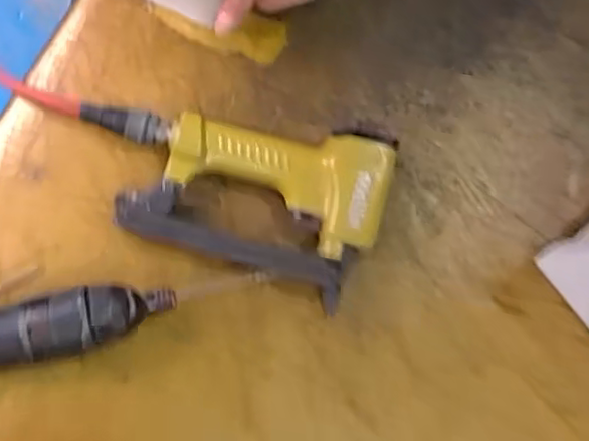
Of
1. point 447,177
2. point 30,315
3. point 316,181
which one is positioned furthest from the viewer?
point 447,177

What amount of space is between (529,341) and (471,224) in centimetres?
9.6

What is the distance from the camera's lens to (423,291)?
537 millimetres

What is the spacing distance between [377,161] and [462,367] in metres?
0.171

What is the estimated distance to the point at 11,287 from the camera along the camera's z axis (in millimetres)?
481

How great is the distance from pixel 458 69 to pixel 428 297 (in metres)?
0.194

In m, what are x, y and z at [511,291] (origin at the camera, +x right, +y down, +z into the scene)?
(0.166, 0.053, 0.544)

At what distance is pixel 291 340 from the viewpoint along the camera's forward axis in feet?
1.700

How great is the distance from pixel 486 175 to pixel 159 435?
32.9 centimetres

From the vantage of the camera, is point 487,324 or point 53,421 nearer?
point 53,421

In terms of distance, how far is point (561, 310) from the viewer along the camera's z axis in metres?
0.544

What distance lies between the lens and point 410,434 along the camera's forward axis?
0.523 meters

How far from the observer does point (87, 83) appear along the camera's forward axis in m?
0.515

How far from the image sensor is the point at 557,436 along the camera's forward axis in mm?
529

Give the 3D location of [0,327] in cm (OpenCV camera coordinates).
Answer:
(-20.8, 7.5, 44.5)

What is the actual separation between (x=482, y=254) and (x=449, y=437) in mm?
140

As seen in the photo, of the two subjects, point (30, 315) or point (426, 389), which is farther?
point (426, 389)

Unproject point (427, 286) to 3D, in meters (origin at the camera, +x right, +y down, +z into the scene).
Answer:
(0.102, 0.049, 0.537)

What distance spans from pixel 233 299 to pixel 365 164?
0.480 ft

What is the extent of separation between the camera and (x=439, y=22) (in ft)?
1.884

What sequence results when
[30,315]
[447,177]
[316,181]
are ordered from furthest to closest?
[447,177] → [316,181] → [30,315]

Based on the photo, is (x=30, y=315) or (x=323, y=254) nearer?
(x=30, y=315)

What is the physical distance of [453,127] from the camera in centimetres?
55.9
